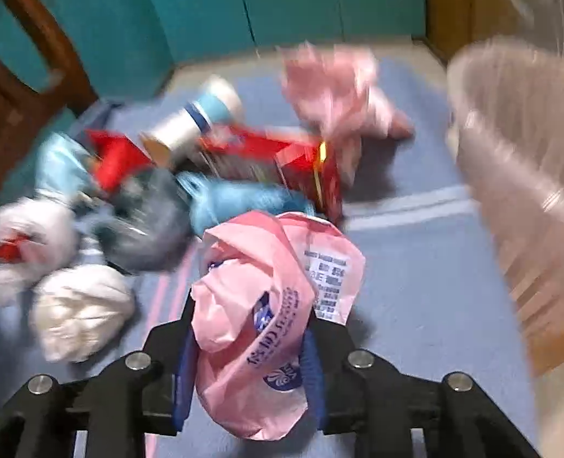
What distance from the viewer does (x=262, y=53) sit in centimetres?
146.2

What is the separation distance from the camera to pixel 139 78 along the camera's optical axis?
3.832 feet

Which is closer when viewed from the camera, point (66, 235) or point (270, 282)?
point (270, 282)

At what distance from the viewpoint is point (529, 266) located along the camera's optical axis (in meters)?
0.189

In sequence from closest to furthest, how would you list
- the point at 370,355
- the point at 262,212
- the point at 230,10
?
the point at 370,355 → the point at 262,212 → the point at 230,10

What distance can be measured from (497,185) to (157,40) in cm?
157.2

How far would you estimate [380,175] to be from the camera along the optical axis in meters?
0.243

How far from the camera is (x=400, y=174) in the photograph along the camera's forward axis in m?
0.240

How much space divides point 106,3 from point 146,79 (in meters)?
0.391

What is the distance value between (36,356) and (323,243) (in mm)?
219

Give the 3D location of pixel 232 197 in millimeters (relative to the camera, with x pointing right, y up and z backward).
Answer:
(-29, 19, -197)

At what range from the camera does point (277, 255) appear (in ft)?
0.325

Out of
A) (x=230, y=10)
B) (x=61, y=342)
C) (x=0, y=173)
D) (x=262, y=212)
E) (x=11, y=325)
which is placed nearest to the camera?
(x=262, y=212)

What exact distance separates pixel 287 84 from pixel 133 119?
248mm

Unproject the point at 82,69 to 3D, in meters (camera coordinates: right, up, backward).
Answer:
(-0.259, 0.210, -0.347)

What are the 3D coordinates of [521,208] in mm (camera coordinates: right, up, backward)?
(146, 10, -165)

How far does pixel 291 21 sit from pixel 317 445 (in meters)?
1.588

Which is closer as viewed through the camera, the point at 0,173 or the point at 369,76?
the point at 369,76

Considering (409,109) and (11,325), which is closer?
(11,325)

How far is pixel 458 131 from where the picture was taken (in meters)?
0.201

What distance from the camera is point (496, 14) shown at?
0.717 metres

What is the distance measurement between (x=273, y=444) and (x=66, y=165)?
0.283m

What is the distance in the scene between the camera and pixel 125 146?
0.859 ft
